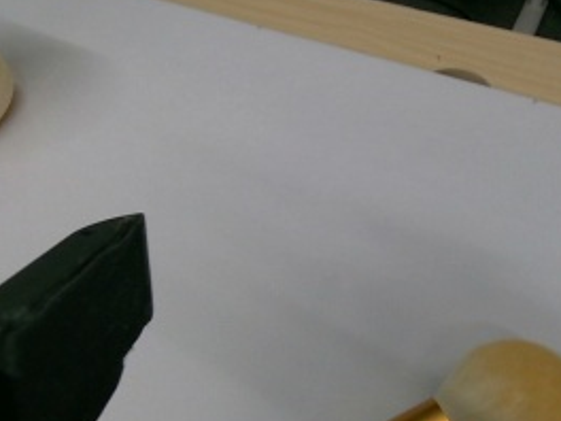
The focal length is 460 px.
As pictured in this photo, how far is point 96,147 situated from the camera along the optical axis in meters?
0.28

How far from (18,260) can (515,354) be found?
0.23 metres

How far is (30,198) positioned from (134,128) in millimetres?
69

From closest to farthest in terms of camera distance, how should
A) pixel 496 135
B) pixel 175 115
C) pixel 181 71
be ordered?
pixel 496 135, pixel 175 115, pixel 181 71

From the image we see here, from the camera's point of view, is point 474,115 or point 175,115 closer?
point 474,115

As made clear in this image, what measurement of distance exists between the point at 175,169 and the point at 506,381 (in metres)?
0.20

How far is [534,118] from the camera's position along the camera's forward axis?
0.841ft

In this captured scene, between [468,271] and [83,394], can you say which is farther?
[468,271]

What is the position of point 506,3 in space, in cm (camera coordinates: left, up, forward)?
(-79.1, 72.6, 151.6)

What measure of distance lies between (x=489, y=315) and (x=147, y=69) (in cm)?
26.5

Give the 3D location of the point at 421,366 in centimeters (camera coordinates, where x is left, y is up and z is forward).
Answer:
(-5.9, -6.4, 18.7)

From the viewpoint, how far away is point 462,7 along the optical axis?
1531 millimetres

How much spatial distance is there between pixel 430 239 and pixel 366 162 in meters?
0.06

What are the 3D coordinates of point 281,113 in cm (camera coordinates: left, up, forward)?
(-0.1, 6.0, 28.3)

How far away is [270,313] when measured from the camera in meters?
0.21

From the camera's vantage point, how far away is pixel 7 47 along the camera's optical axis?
35.8 cm

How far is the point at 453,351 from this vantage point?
0.617ft

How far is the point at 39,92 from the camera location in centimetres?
32.3

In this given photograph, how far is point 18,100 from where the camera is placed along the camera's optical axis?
319mm

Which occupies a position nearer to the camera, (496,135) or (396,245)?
(396,245)

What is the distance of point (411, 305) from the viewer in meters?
0.20

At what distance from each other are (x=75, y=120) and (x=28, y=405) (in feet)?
0.91

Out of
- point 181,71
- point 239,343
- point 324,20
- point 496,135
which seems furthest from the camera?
point 324,20
